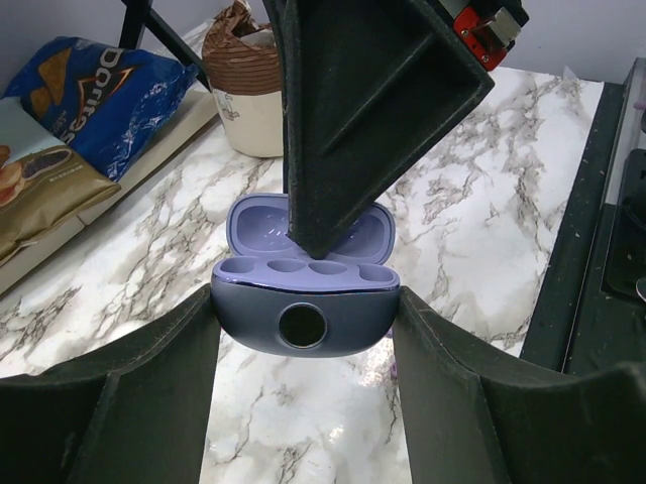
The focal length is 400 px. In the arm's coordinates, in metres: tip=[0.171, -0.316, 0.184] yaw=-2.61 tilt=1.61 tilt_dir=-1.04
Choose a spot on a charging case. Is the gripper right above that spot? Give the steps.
Charging case: pixel (303, 287)
Spot straight below the gripper: (308, 296)
Gap right in the picture ≈ 0.002 m
Gap up in the picture ≈ -0.014 m (measured in the arm's xy plane; from this camera angle, the point appears above the landing spot)
Picture right, in the arm's axes = (cos(yaw), sin(yaw)) = (cos(-2.61), sin(-2.61)) = (-0.862, -0.507)
Picture up, in the arm's axes = (-sin(yaw), cos(yaw)) = (0.507, -0.862)
Move = gap right * picture right + gap up * picture up = 0.002 * (-0.862, -0.507) + (-0.014) * (0.507, -0.862) = (-0.009, 0.011) m
Goal = tip + move = (0.171, -0.316) + (-0.009, 0.011) = (0.162, -0.305) m
Length of the move = sqrt((-0.009)^2 + 0.011^2) = 0.014 m
Lined up (within 0.02 m)? 0.014 < 0.02, so yes
